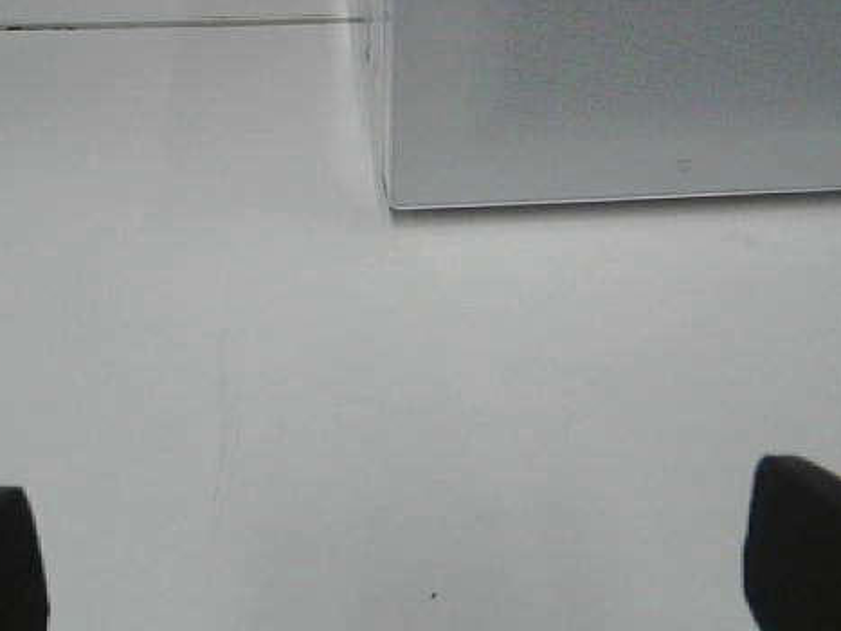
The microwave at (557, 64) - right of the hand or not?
yep
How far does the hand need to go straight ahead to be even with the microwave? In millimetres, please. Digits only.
344
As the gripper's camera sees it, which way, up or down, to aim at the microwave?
up
